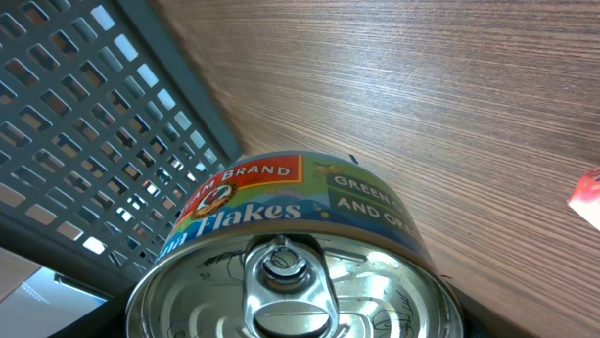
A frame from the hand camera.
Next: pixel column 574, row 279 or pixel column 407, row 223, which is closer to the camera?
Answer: pixel column 407, row 223
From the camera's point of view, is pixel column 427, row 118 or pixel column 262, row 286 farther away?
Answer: pixel column 427, row 118
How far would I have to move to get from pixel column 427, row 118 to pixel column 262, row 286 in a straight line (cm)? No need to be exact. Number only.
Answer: 17
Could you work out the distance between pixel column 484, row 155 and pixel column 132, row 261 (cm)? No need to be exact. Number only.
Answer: 41
